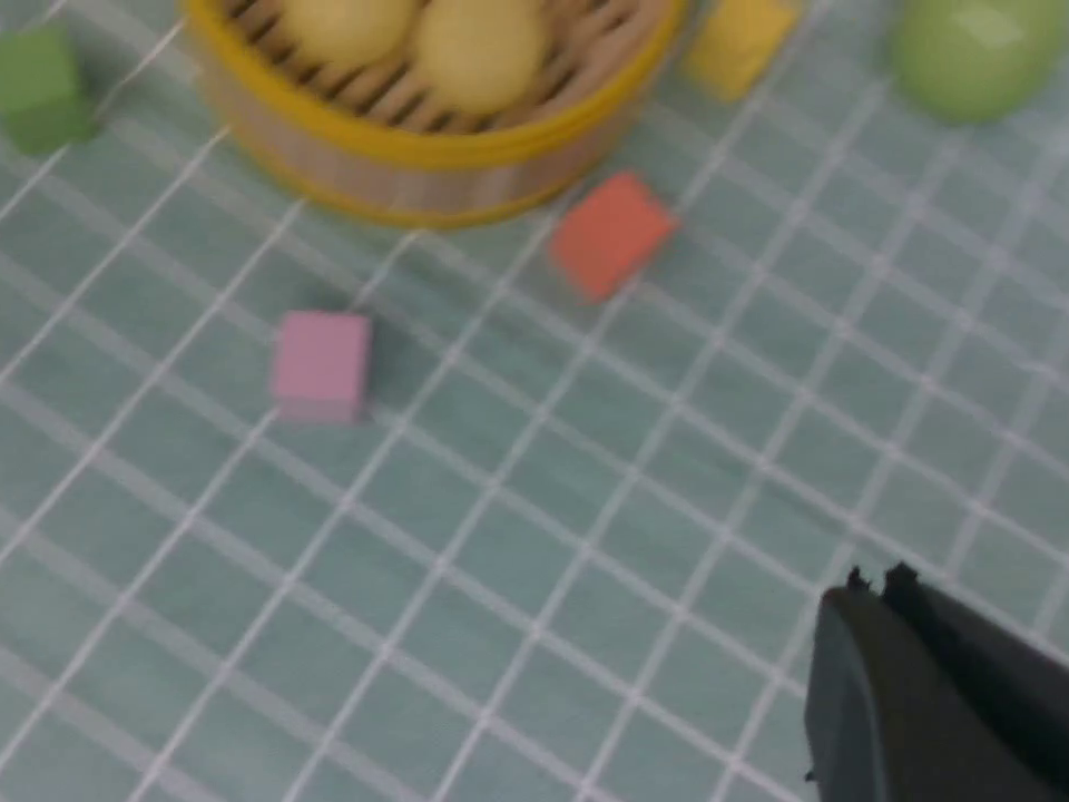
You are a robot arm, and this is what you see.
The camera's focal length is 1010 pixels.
Prompt: After mirroring the image left-to-right, which would appear higher, the pink cube at (322, 354) or the yellow bun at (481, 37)?
Response: the yellow bun

Prompt: Moving your eyes downward from the top of the picture, which do you hit first: the yellow bun or the pink cube at (322, 354)?
Response: the yellow bun

Prompt: Right or left: which direction should I push the pink cube at (322, 354) to close its gap with the photo's centre line?
Response: right

Prompt: Relative to the pink cube at (322, 354), is steering to the left a move toward or away from it?
Response: toward

